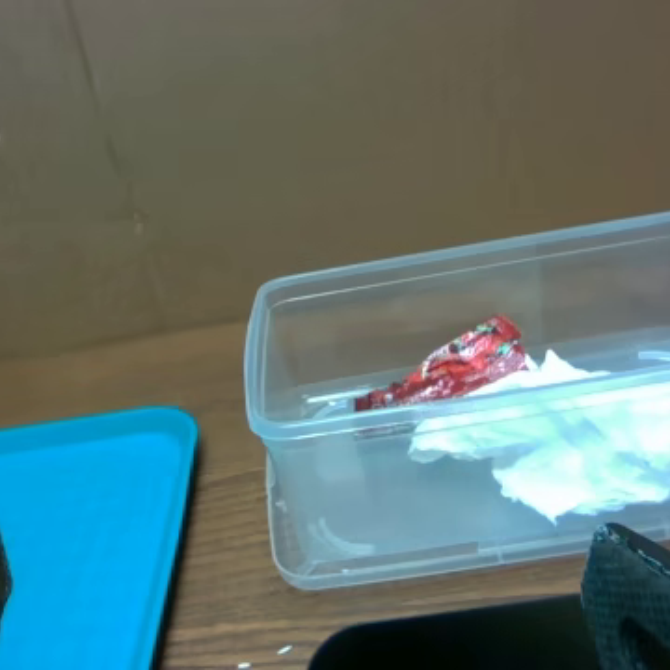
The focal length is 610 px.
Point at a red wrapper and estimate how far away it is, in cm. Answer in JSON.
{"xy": [481, 356], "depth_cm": 41.1}
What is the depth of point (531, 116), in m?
0.55
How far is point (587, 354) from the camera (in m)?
0.45
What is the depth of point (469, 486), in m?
0.30
